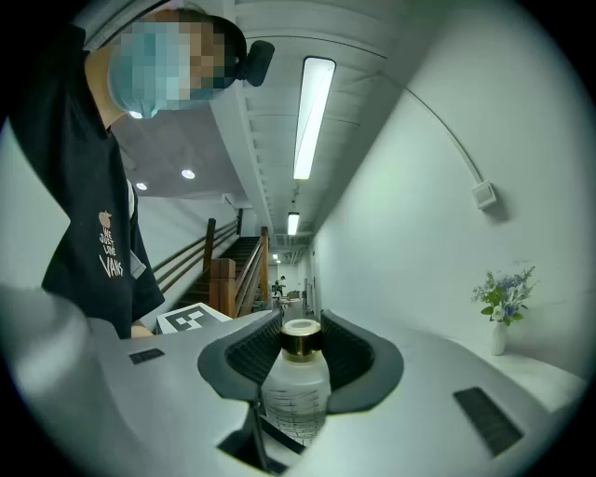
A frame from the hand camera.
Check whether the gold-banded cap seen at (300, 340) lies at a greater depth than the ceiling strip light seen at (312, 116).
No
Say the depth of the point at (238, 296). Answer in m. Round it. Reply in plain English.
The camera is separated from the point at (238, 296) by 1.59 metres.
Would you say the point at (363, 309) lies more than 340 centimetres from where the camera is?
No
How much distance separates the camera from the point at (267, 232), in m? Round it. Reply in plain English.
The distance between the lens and the point at (267, 232) is 4.09 metres.
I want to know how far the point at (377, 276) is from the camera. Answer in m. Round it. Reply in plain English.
In this image, the depth of the point at (377, 276) is roughly 1.19 metres.
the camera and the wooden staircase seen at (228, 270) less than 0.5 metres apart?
No
